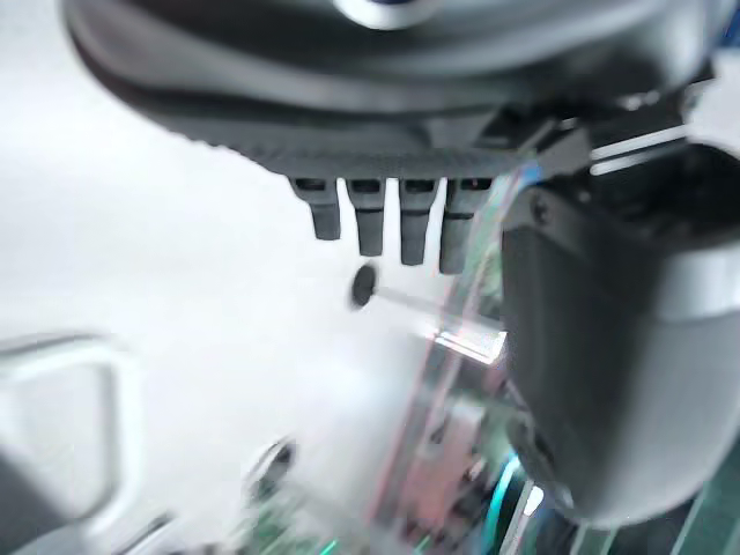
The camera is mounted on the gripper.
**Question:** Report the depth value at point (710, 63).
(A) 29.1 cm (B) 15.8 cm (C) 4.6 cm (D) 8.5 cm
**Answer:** (C)

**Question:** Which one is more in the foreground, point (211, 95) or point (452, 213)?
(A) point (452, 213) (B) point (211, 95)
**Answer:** (B)

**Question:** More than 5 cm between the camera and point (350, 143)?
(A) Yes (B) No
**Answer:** (A)

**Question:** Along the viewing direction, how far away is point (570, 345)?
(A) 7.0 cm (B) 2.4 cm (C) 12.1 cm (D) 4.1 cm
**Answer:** (A)

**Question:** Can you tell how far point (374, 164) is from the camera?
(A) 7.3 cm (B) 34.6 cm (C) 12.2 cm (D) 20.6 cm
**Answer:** (A)

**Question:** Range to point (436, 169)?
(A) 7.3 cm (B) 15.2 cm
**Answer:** (A)

